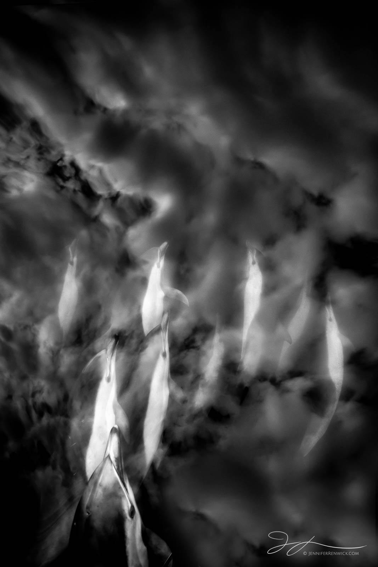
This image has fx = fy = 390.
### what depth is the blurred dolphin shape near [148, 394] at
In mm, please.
4233 millimeters

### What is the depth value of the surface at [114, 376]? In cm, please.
435 centimeters

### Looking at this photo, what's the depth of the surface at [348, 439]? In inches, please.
152 inches

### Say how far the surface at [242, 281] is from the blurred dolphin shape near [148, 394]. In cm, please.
159 centimeters

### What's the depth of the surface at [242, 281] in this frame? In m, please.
4.28 meters

